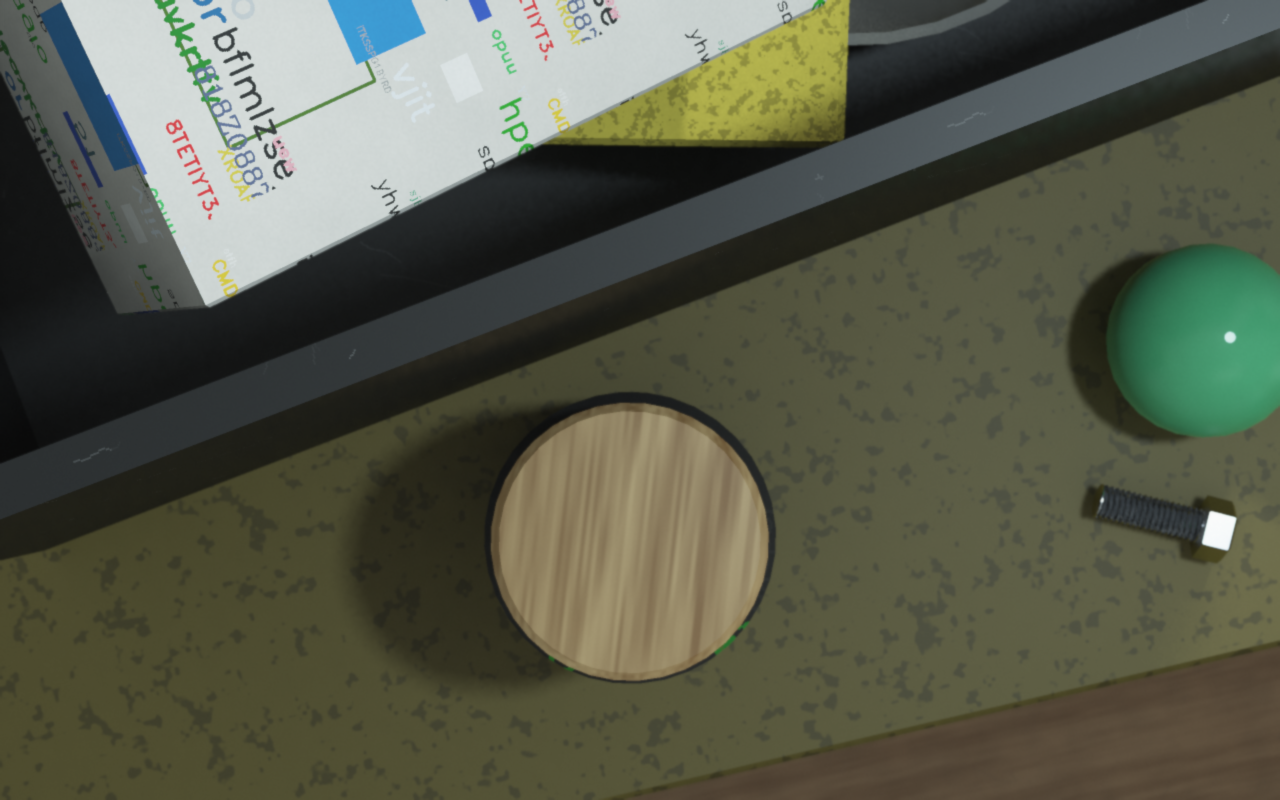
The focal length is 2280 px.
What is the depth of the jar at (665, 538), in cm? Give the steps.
True size ≈ 6.9 cm
Edge pixels: (484, 538), (775, 538)
Size in pixels = 775 - 484 = 291 px
Depth = focal length * true size / size in pixels = 2280 * 6.9 / 291 = 54.1 cm
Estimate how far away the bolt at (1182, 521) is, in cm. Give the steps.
True size ≈ 3.9 cm
Edge pixels: (1094, 500), (1233, 534)
Size in pixels = sqrt((1233 - 1094)^2 + (534 - 500)^2) = 143 px
Depth = focal length * true size / size in pixels = 2280 * 3.9 / 143 = 62.2 cm
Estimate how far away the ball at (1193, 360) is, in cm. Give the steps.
True size ≈ 5.1 cm
Edge pixels: (1193, 245), (1193, 435)
Size in pixels = 435 - 245 = 190 px
Depth = focal length * true size / size in pixels = 2280 * 5.1 / 190 = 61.2 cm
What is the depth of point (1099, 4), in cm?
64.5
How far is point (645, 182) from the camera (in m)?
0.645
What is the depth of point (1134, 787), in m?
1.559
